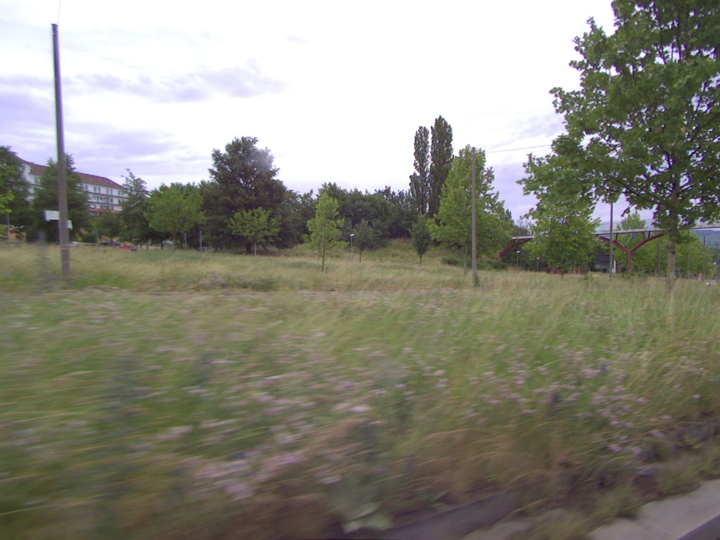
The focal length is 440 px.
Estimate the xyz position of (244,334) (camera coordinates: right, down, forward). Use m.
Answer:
(-0.87, 0.46, 3.30)

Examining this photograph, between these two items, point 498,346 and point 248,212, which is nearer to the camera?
point 498,346

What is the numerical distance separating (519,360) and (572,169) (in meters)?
9.89

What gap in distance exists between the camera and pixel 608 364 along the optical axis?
3.90 metres

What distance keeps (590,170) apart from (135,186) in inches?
2414

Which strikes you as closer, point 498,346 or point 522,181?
point 498,346

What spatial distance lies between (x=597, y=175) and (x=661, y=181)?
2339 mm

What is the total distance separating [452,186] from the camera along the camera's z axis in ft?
125

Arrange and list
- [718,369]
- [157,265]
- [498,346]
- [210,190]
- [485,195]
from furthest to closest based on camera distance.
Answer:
[210,190]
[485,195]
[157,265]
[718,369]
[498,346]

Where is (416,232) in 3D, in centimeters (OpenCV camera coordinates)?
(771, -493, 6165)

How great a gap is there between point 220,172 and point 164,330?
54331mm

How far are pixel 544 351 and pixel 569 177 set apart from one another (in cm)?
886

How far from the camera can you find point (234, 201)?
175ft

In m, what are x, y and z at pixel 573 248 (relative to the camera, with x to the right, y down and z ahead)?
(25.34, -2.47, 53.28)

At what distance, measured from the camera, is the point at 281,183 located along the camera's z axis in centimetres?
5726

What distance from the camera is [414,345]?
4.48m

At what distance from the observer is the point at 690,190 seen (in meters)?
10.8

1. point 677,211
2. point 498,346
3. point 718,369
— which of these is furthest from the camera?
point 677,211

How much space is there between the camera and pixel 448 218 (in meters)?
40.6

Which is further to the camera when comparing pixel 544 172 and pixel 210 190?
pixel 210 190

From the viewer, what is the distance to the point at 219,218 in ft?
175

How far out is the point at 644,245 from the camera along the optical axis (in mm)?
72984

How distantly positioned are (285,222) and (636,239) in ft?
188
